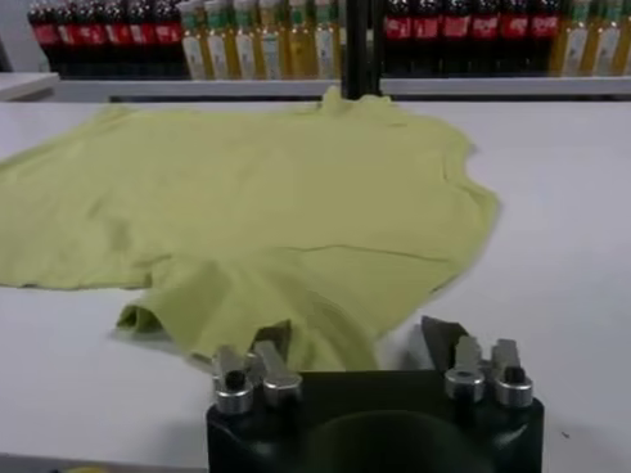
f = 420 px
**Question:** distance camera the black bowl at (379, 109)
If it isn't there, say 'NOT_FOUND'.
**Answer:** NOT_FOUND

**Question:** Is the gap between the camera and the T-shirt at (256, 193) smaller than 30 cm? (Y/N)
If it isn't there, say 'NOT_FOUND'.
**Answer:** N.

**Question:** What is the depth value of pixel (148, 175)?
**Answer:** Around 45.2 cm.

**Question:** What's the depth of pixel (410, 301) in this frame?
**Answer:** Around 26.2 cm.

